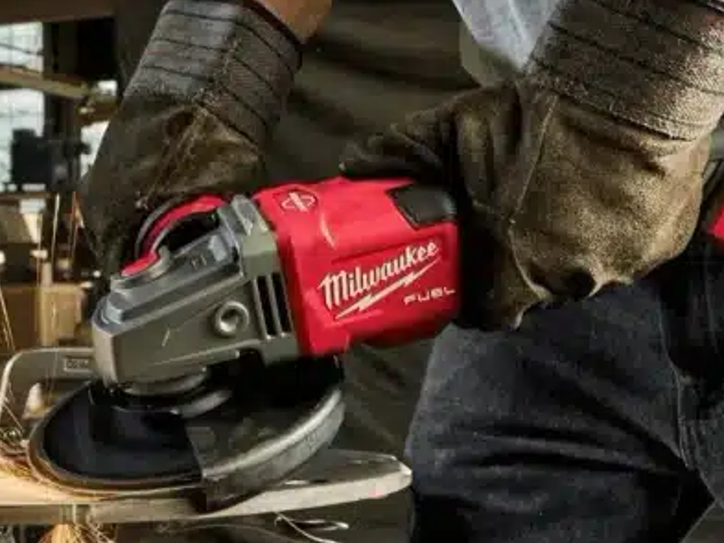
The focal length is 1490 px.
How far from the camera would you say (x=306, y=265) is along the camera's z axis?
3.17 ft

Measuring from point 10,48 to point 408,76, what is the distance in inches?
448

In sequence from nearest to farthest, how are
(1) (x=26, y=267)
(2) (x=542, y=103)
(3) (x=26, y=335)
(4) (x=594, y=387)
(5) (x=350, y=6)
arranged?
(2) (x=542, y=103) < (4) (x=594, y=387) < (5) (x=350, y=6) < (3) (x=26, y=335) < (1) (x=26, y=267)

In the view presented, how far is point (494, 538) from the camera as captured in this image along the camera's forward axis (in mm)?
1194

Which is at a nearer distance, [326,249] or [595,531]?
[326,249]

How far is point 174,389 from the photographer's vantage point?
1010mm

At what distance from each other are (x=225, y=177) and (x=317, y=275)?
22 centimetres

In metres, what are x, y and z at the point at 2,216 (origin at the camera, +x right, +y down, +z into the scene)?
(-1.64, -0.25, 6.76)

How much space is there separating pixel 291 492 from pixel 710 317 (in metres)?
0.32

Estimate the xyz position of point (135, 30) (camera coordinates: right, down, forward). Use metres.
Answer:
(-0.62, -0.66, 4.03)

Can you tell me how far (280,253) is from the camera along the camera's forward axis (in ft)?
3.16

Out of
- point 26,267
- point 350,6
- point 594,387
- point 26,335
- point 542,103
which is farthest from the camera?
point 26,267

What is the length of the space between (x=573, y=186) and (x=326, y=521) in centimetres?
317

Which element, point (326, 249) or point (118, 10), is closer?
point (326, 249)

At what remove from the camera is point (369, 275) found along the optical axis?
3.19 ft

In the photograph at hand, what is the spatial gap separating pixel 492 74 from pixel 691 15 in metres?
0.37

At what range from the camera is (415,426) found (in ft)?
4.25

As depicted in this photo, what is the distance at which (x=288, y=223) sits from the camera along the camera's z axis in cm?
97

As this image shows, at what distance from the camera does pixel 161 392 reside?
3.31 ft

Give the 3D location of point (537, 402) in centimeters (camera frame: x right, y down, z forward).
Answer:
(14, 10, 118)

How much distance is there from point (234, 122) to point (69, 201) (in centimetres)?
710

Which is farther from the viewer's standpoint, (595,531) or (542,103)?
(595,531)

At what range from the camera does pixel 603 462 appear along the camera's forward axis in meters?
1.17
